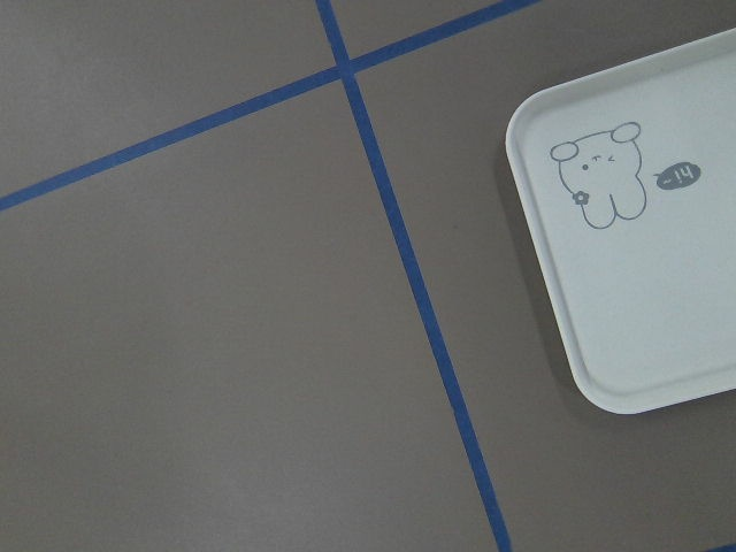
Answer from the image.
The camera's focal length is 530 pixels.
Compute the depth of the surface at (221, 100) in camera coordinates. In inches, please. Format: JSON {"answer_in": 15.4}
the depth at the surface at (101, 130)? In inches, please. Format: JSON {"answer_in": 15.9}
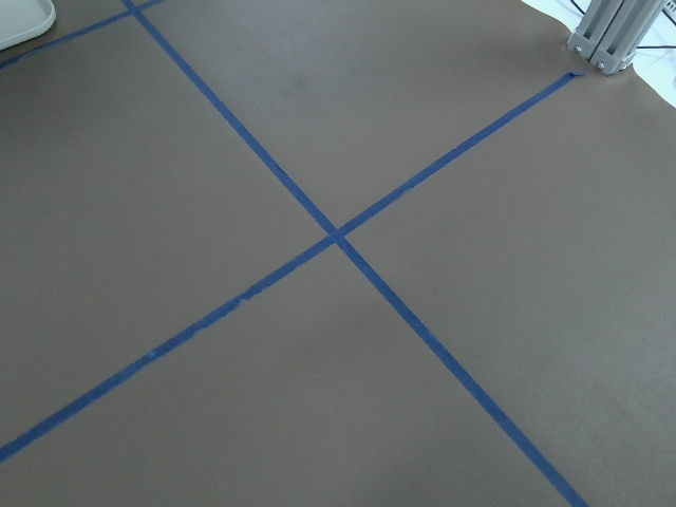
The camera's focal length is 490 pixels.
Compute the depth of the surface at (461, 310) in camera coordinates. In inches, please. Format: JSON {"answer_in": 16.4}
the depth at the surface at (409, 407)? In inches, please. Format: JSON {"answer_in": 14.9}
